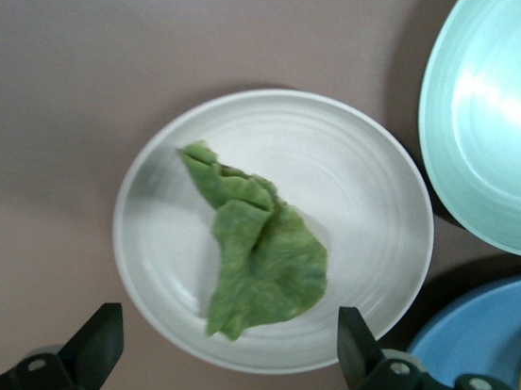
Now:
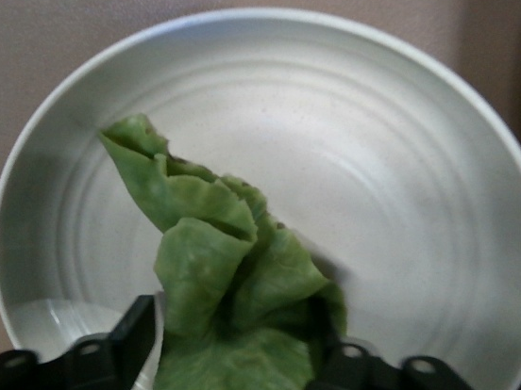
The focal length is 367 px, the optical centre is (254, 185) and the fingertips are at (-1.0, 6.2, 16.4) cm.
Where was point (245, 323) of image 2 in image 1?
[265, 262]
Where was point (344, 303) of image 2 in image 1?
[324, 249]
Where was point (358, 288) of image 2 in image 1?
[332, 240]
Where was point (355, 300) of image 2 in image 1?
[331, 247]
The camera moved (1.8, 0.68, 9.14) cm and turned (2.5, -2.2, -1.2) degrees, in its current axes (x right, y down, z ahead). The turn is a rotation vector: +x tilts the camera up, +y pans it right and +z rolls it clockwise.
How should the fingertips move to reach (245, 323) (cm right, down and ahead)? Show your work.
In image 1: (265, 262)
Lens distortion: small
Without the rotation = (265, 262) rotated by (-2.5, 2.2, 1.2) degrees = (278, 279)
Disparity in y = 279 - 323 = -44 px
Pixels from centre = 279 - 185 = 94 px
Depth = (focal length × move down - pixels from centre × move ahead) / disparity = (367 × 0.68 - 94 × 9.14) / (-44) = (249.56 - 859.16) / (-44) = -609.6 / (-44) = 13.9 cm
Right of the camera = (x - centre x) × depth / focal length = (245 - 254) × 13.9 / 367 = -0.3 cm
Down from the camera = (y - centre y) × depth / focal length = (323 - 185) × 13.9 / 367 = 5.2 cm
Offset = (right, down, depth) - fingertips = (-0.3, 5.2, 13.9) - (-1.0, 6.2, 16.4) = (0.7, -1.0, -2.5) cm
Between the fingers? maybe
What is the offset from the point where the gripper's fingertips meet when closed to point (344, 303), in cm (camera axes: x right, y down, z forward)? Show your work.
In image 1: (324, 249)
Lens distortion: small
Without the rotation = (324, 249) rotated by (-2.5, 2.2, 1.2) degrees = (338, 268)
Disparity in y = 268 - 303 = -35 px
Pixels from centre = 268 - 185 = 83 px
Depth = (focal length × move down - pixels from centre × move ahead) / disparity = (367 × 0.68 - 83 × 9.14) / (-35) = (249.56 - 758.62) / (-35) = -509.06 / (-35) = 14.5 cm
Right of the camera = (x - centre x) × depth / focal length = (344 - 254) × 14.5 / 367 = 3.6 cm
Down from the camera = (y - centre y) × depth / focal length = (303 - 185) × 14.5 / 367 = 4.7 cm
Offset = (right, down, depth) - fingertips = (3.6, 4.7, 14.5) - (-1.0, 6.2, 16.4) = (4.6, -1.5, -1.9) cm
Between the fingers? maybe
